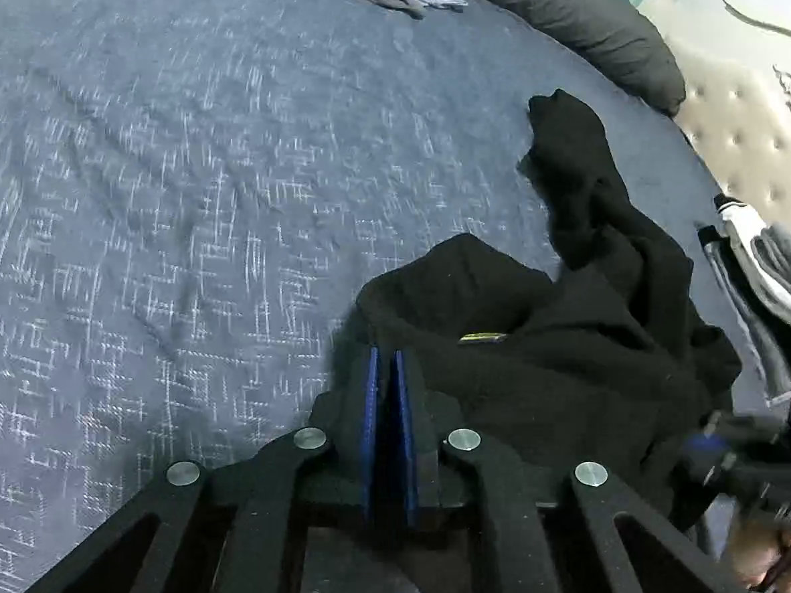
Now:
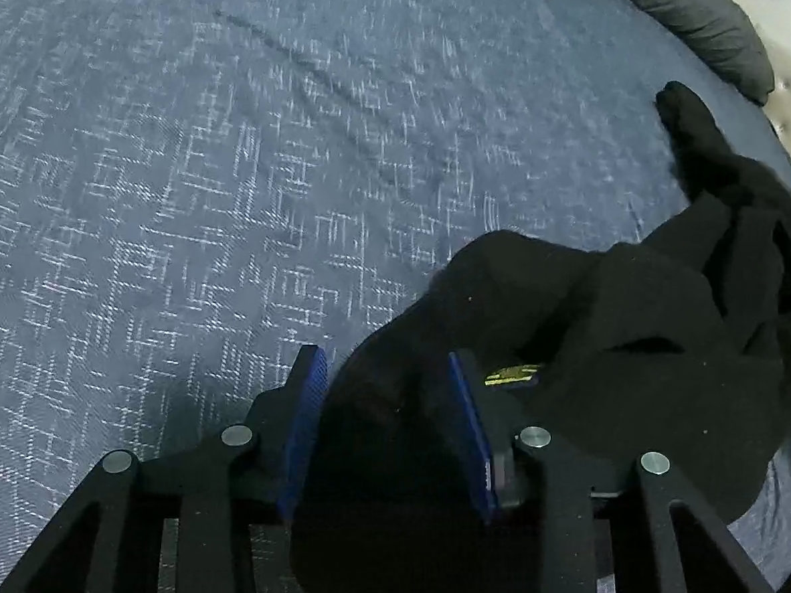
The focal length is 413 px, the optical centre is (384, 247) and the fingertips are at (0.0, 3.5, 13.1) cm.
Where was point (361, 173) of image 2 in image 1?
[106, 222]
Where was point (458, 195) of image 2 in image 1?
[215, 238]
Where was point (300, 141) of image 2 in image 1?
[54, 193]
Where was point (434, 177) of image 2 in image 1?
[185, 220]
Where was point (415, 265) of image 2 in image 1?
[152, 318]
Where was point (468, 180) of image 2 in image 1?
[229, 221]
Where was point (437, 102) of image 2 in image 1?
[213, 138]
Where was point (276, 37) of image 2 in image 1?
[67, 86]
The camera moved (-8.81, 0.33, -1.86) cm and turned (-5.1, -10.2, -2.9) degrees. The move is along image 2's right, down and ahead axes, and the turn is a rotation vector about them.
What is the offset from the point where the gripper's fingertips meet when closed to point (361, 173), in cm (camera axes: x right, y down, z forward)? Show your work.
Same point in image 1: (106, 222)
Lens distortion: too large to triangulate
Depth ≈ 19.9 cm
Right of the camera = (x − centre x) × depth ÷ focal length = (361 − 384) × 19.9 ÷ 413 = -1.1 cm
Down from the camera = (y − centre y) × depth ÷ focal length = (173 − 247) × 19.9 ÷ 413 = -3.6 cm
Offset = (right, down, depth) − fingertips = (-1.1, -3.6, 19.9) − (0.0, 3.5, 13.1) = (-1.1, -7.1, 6.8) cm
Is that point where the fingertips would close? no
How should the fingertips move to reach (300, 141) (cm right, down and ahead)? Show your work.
Same point in image 1: (54, 193)
Lens distortion: too large to triangulate
Depth ≈ 19.3 cm
Right of the camera ≈ -4.1 cm
Down from the camera ≈ -5.1 cm
Offset = (right, down, depth) − fingertips = (-4.1, -5.1, 19.3) − (0.0, 3.5, 13.1) = (-4.1, -8.6, 6.2) cm
Is that point where the fingertips would close? no
